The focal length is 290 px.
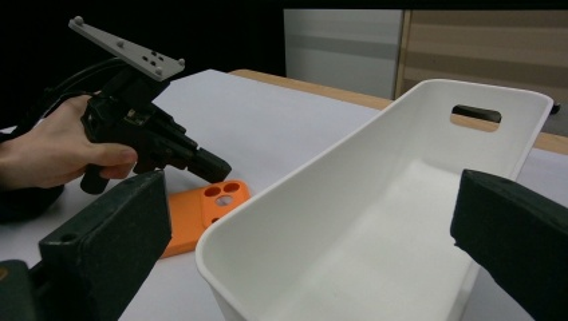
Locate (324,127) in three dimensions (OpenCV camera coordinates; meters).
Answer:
(0.059, -0.047, 0.419)

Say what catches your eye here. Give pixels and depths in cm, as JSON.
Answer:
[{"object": "long white plastic bin", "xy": [402, 201], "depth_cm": 27.3}]

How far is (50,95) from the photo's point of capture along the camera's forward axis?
26.4 cm

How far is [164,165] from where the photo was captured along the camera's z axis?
0.28 metres

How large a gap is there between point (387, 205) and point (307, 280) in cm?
11.0

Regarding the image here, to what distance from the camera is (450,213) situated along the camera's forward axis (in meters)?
0.26

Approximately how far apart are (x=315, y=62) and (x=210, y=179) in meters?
1.53

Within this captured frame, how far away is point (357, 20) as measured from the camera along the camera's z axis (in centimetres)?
144.1

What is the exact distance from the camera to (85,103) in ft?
0.84

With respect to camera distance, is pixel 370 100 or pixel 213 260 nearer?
pixel 213 260

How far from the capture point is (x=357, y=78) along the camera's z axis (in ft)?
5.21

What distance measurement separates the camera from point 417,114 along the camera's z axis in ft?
0.92

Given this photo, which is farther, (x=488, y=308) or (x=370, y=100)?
(x=370, y=100)

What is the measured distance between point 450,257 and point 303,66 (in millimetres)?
1666

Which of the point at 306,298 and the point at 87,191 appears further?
the point at 87,191

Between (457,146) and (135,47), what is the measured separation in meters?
0.31

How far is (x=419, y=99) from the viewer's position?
0.28 metres

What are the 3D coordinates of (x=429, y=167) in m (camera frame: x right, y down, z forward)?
(0.156, 0.008, 0.310)
